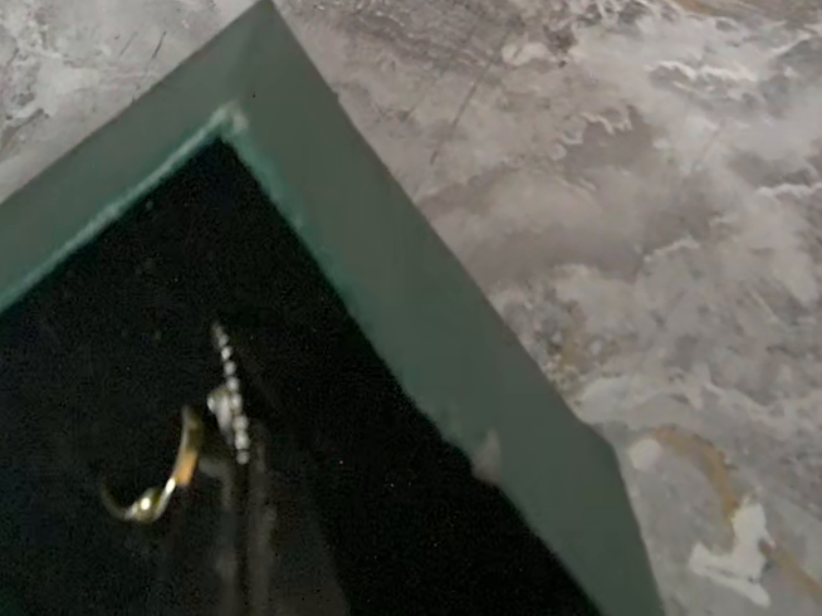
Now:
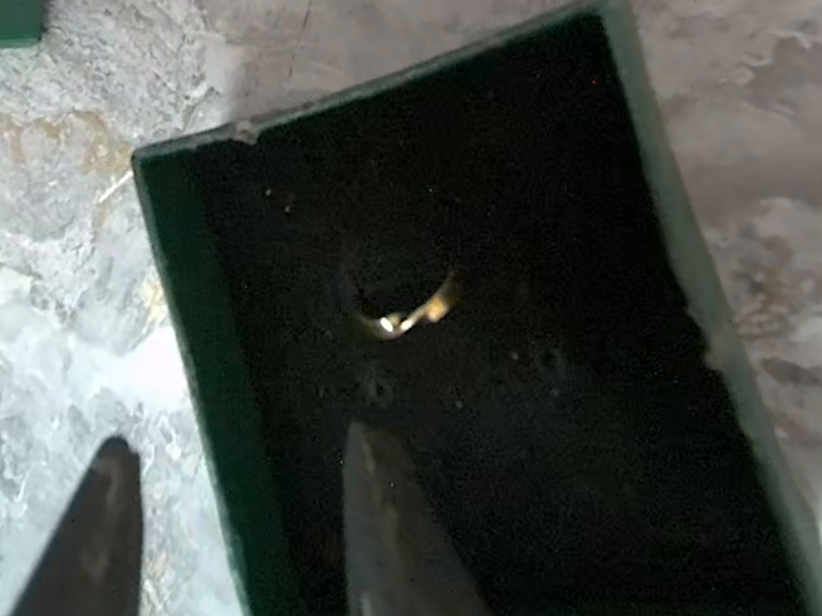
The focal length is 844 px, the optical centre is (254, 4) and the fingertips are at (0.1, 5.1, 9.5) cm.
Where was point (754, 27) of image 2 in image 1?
[570, 109]
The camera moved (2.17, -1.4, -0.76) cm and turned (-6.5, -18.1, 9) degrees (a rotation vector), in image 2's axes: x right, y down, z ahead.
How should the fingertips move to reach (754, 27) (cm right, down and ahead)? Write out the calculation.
Match in image 1: (570, 109)
Lens distortion: small
Without the rotation = (570, 109) rotated by (6.5, 18.1, -9) degrees = (933, -61)
Disparity in x = 933 - 754 = 179 px
Pixels from centre = 933 - 254 = 679 px
Depth = (focal length * move right - pixels from centre * move ahead) / disparity = (844 * 2.17 - 679 * (-0.76)) / 179 = (1831.48 - (-516.04)) / 179 = 2347.52 / 179 = 13.1 cm
Right of the camera = (x - centre x) * depth / focal length = (754 - 254) * 13.1 / 844 = 7.8 cm
Down from the camera = (y - centre y) * depth / focal length = (27 - 4) * 13.1 / 844 = 0.4 cm
Offset = (right, down, depth) - fingertips = (7.8, 0.4, 13.1) - (0.1, 5.1, 9.5) = (7.7, -4.7, 3.6) cm
Between the fingers? no
